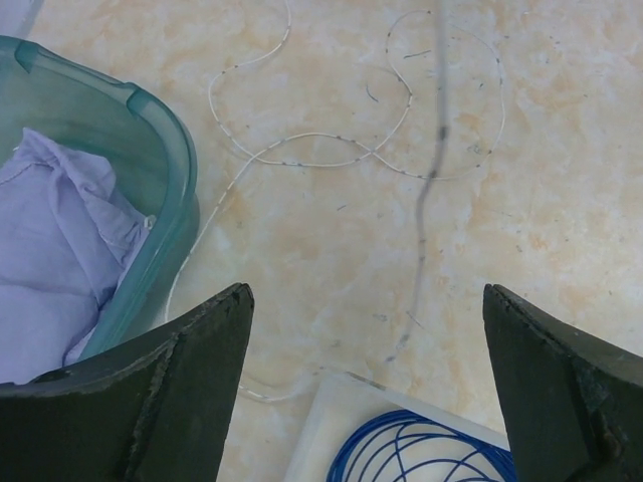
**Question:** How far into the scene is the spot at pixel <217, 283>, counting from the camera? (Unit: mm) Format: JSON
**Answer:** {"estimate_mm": 349}

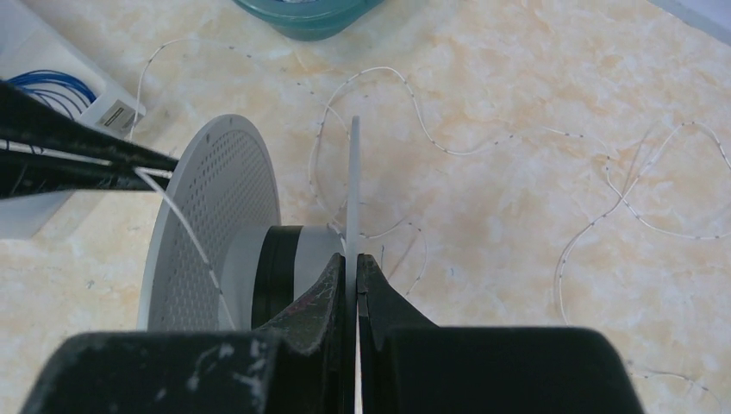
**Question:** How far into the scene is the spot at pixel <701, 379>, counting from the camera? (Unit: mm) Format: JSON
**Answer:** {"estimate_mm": 337}

